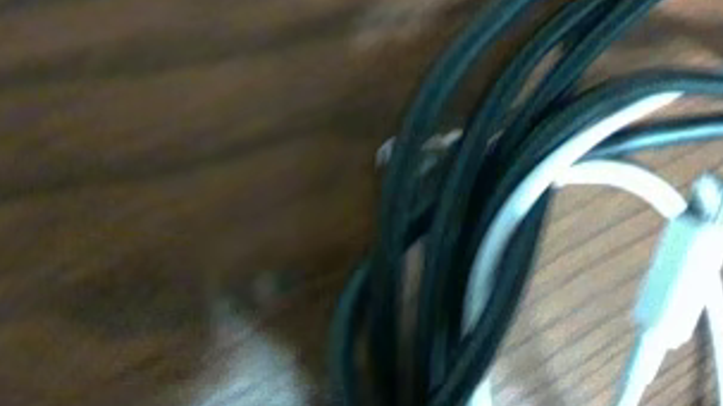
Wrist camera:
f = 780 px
Input: How far off is point [621, 402] from whoever took this picture? Round it.
Output: ~14 centimeters
Input: How far off is point [483, 390] from whoever took this picture? Round it.
Output: ~12 centimeters
Input: How far off is point [547, 53] from whoever took this picture? Round it.
Output: ~12 centimeters
Input: How far off is point [631, 94] from whoever took this picture? Round it.
Output: ~12 centimeters
Input: How far off is point [282, 132] from whoever took this picture? Round it.
Output: ~12 centimeters
Input: How far off is point [306, 287] from whoever took this picture? Round it.
Output: ~12 centimeters
Input: Point [91, 151] — depth? Round it.
Output: ~11 centimeters
Input: Taking depth into account, what's the distance between point [91, 151] and point [547, 53]? Round it.
Output: ~7 centimeters
